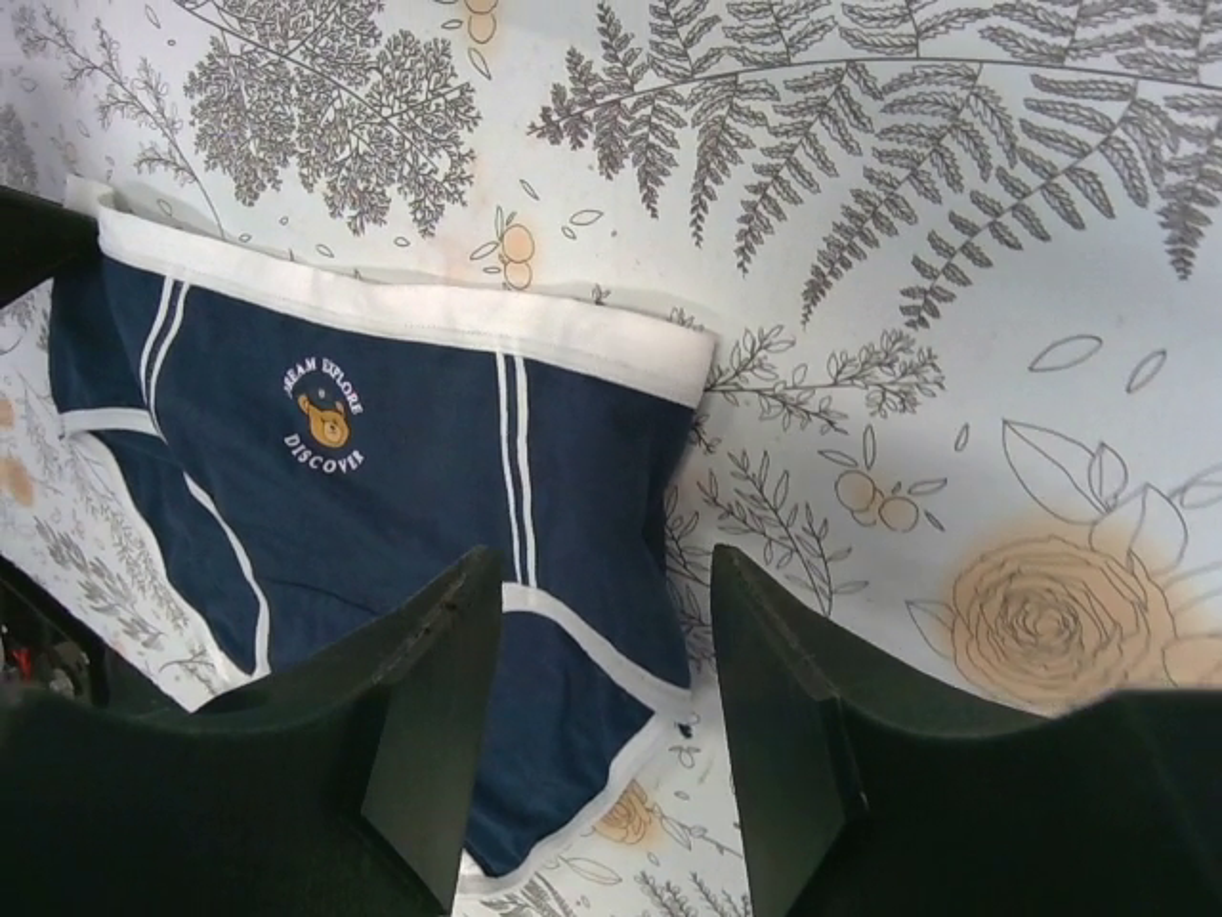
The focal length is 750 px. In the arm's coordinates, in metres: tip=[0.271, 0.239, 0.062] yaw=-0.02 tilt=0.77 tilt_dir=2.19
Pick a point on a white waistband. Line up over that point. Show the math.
White waistband: pixel (646, 354)
Going straight down, the gripper lands at: (701, 497)
Offset right in the picture ≈ -0.013 m
Offset up in the picture ≈ 0.036 m
Picture right, in the arm's axes = (cos(yaw), sin(yaw)) = (cos(-0.02), sin(-0.02)) = (1.000, -0.020)
Picture up, in the arm's axes = (-sin(yaw), cos(yaw)) = (0.020, 1.000)
Move = offset right × picture right + offset up × picture up = -0.013 × (1.000, -0.020) + 0.036 × (0.020, 1.000) = (-0.012, 0.036) m
Goal = tip + move = (0.271, 0.239) + (-0.012, 0.036) = (0.259, 0.275) m
Distance to move = √((-0.012)² + 0.036²) = 0.038 m
Lined up to begin with (within 0.02 m)? 0.038 ≥ 0.02, so no
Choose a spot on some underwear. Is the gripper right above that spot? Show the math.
Underwear: pixel (316, 434)
Going straight down, the gripper lands at: (701, 497)
Offset right in the picture ≈ -0.134 m
Offset up in the picture ≈ 0.002 m
Picture right, in the arm's axes = (cos(yaw), sin(yaw)) = (cos(-0.02), sin(-0.02)) = (1.000, -0.020)
Picture up, in the arm's axes = (-sin(yaw), cos(yaw)) = (0.020, 1.000)
Move = offset right × picture right + offset up × picture up = -0.134 × (1.000, -0.020) + 0.002 × (0.020, 1.000) = (-0.134, 0.005) m
Goal = tip + move = (0.271, 0.239) + (-0.134, 0.005) = (0.137, 0.244) m
Distance to move = √((-0.134)² + 0.005²) = 0.134 m
Lined up (within 0.02 m)? 0.134 ≥ 0.02, so no
